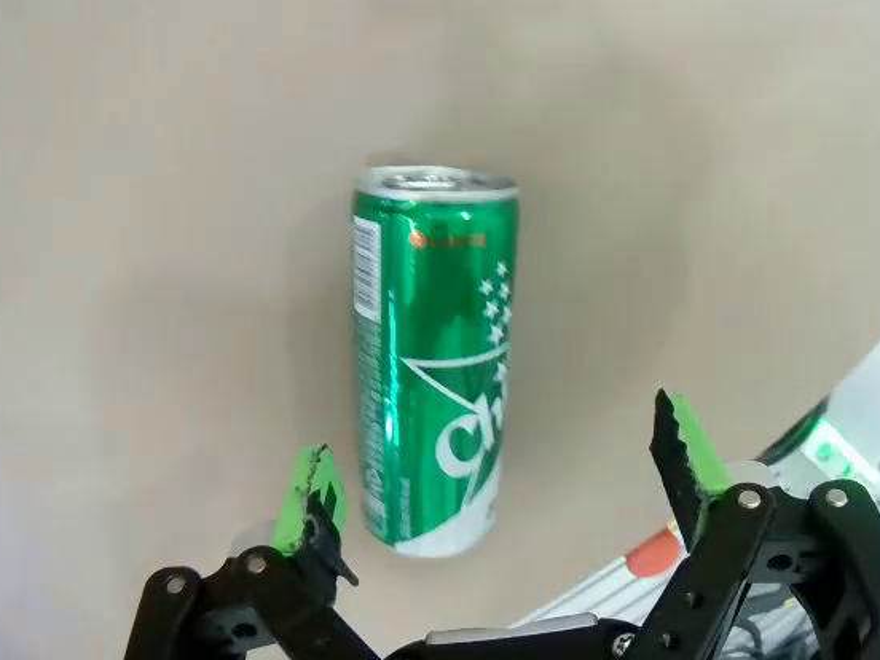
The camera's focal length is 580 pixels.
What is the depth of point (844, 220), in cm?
22.2
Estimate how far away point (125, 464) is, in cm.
22.2
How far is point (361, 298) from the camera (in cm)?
17.1
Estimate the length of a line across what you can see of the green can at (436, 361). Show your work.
True size: about 4.7 cm
Edges: (356, 361), (507, 361)
Size in pixels = 507 - 356 = 151 px
